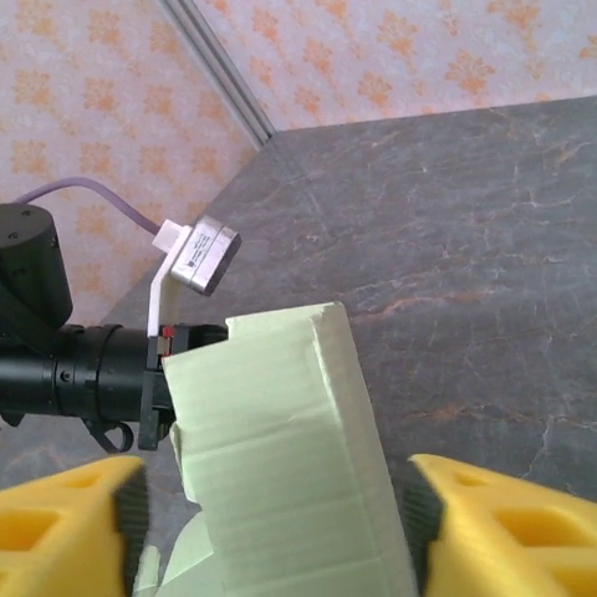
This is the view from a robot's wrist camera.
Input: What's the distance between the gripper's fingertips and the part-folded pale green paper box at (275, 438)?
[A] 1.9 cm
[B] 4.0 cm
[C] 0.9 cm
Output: B
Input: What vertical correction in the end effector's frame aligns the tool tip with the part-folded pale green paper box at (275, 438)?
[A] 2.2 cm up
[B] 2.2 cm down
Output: B
